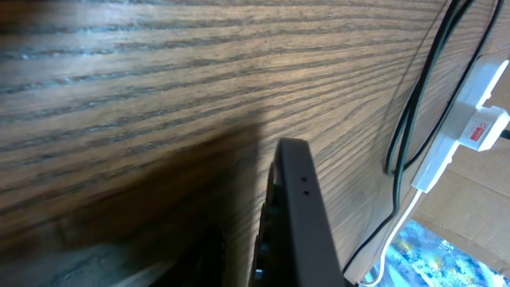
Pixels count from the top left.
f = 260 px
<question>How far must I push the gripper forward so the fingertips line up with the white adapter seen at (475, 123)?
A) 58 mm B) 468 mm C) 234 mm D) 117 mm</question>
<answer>C</answer>
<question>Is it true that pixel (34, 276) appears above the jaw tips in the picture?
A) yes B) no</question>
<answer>B</answer>
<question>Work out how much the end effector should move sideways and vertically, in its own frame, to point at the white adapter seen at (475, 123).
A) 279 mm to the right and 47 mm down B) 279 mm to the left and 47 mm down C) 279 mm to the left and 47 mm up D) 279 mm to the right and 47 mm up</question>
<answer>A</answer>
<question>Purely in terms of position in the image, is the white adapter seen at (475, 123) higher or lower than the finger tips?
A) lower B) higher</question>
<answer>B</answer>
